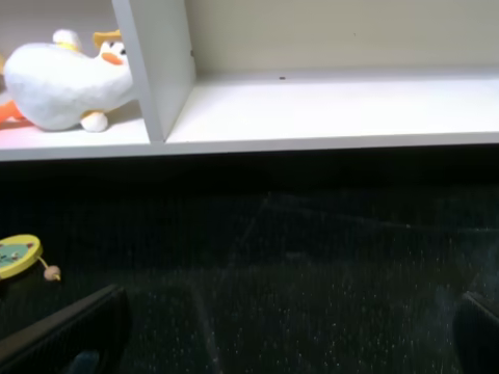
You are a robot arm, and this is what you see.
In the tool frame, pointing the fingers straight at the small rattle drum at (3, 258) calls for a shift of 252 millimeters to the left and 115 millimeters down.
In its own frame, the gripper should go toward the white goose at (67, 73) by 194 millimeters to the left and 26 millimeters up.
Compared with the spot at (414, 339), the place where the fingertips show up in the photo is higher.
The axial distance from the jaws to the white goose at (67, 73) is 220 millimeters.
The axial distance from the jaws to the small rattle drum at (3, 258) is 150 millimeters.
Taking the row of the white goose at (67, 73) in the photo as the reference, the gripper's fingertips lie below it.
